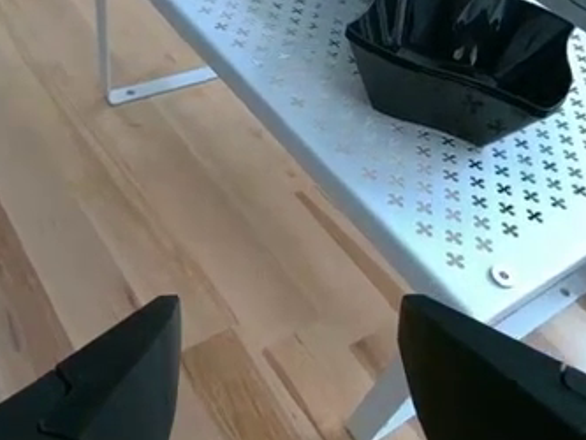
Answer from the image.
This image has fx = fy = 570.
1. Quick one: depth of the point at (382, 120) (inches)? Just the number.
10.0
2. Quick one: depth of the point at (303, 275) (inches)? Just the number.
14.3
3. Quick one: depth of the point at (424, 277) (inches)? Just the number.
8.0
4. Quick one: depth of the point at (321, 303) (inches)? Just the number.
13.9
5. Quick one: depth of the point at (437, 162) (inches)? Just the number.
9.6
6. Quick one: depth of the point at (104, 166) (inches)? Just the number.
15.3
